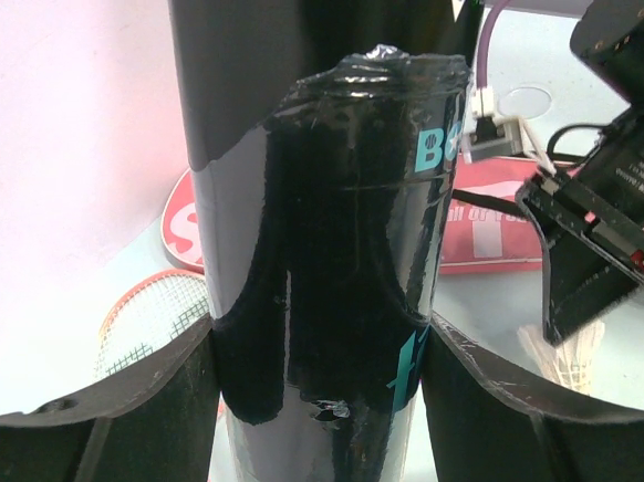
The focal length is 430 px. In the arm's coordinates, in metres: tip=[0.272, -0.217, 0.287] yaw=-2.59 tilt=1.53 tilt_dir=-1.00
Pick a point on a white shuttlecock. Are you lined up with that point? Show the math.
White shuttlecock: pixel (565, 364)
Where the gripper would land, going straight down: (327, 320)
Gap right in the picture ≈ 0.127 m
Gap up in the picture ≈ 0.081 m, after correcting for the viewing angle (in raw pixels, the point is below the landing spot)
Picture right, in the arm's axes = (cos(yaw), sin(yaw)) = (cos(-2.59), sin(-2.59)) = (-0.852, -0.524)
Picture up, in the arm's axes = (-sin(yaw), cos(yaw)) = (0.524, -0.852)
Move = gap right × picture right + gap up × picture up = 0.127 × (-0.852, -0.524) + 0.081 × (0.524, -0.852) = (-0.066, -0.136) m
Goal = tip + move = (0.272, -0.217) + (-0.066, -0.136) = (0.206, -0.353) m
Distance to move = √((-0.066)² + (-0.136)²) = 0.151 m
Lined up (within 0.02 m)? 0.151 ≥ 0.02, so no
